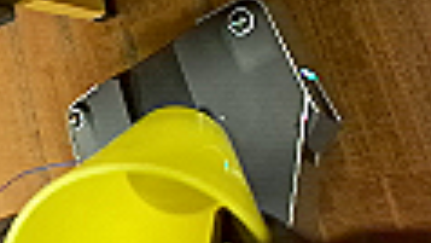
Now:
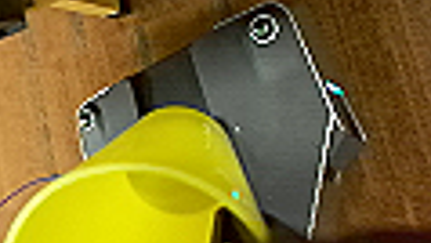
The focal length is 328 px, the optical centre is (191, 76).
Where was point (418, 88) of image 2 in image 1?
[389, 73]
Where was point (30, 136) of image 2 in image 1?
[22, 142]
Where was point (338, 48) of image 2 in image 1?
[313, 39]
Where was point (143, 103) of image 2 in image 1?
[131, 100]
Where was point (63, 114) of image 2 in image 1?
[53, 118]
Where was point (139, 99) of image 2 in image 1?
[128, 96]
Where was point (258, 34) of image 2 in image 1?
[237, 27]
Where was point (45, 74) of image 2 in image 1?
[34, 80]
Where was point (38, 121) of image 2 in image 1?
[28, 127]
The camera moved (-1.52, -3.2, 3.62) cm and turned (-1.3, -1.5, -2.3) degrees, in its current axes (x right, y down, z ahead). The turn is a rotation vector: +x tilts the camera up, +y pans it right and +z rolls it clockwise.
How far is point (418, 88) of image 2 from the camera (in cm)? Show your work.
Match in image 1: (389, 73)
Lens distortion: small
With the camera's turn undone = (389, 73) rotated by (1.3, 1.5, 2.3) degrees = (401, 74)
Parallax in x = 401 - 418 = -17 px
Pixels from centre = 401 - 191 = 210 px
Depth = (focal length * move right - pixels from centre * move ahead) / parallax = (328 * (-1.52) - 210 * 3.62) / (-17) = (-498.56 - 760.2) / (-17) = -1258.76 / (-17) = 74.0 cm
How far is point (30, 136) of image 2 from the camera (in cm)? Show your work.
Match in image 1: (22, 142)
Lens distortion: small
With the camera's turn undone = (22, 142) rotated by (1.3, 1.5, 2.3) degrees = (31, 127)
Parallax in y = 127 - 136 = -9 px, too small to triangulate
Estimated depth ≈ 147.0 cm
